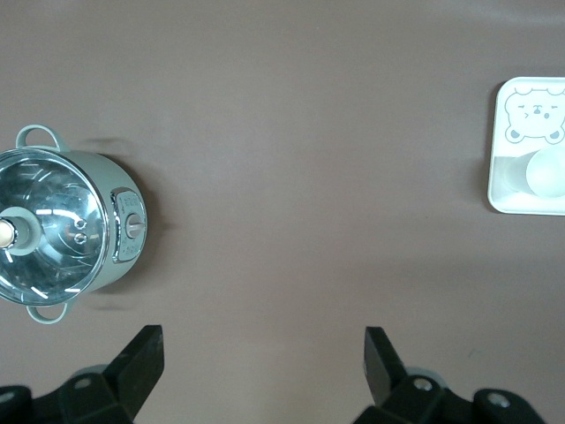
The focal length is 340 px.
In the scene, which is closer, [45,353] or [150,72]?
[150,72]

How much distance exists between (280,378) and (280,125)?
0.47m

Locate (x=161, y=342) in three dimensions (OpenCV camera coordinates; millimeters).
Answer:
(-57, 58, 156)

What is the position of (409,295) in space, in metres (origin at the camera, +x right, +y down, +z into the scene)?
(0.220, 0.141, 0.605)

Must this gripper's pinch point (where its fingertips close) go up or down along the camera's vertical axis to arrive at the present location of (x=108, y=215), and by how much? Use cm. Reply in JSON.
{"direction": "up", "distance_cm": 6.2}

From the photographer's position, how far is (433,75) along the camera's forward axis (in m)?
0.57

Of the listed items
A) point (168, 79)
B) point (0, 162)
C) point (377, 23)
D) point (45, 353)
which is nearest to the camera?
point (0, 162)

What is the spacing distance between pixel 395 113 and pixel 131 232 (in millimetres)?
479

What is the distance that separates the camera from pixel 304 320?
62.6 cm

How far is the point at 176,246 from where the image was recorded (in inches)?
24.99

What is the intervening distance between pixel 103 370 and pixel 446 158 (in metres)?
0.59

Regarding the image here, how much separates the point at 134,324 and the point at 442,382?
584 millimetres

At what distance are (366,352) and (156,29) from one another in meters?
0.65

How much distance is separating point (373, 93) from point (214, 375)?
594 mm

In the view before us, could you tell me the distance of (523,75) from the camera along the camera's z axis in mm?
556

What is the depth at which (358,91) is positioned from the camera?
0.58 m

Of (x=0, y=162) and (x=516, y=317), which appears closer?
(x=0, y=162)

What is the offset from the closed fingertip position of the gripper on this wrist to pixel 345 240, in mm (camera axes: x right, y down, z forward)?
(117, -18, 442)

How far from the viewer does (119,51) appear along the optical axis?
24.01 inches

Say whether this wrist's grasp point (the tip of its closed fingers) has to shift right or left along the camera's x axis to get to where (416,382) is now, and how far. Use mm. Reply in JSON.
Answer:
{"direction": "right", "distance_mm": 52}

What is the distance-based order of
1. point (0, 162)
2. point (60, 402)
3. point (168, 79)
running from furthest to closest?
point (168, 79) → point (0, 162) → point (60, 402)

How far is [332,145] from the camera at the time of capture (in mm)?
594

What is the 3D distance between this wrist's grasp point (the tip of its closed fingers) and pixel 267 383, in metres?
0.54

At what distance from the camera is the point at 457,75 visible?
565 millimetres

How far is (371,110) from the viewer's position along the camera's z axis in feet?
1.91

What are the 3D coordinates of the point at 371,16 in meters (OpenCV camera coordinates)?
(0.144, -0.334, 0.568)
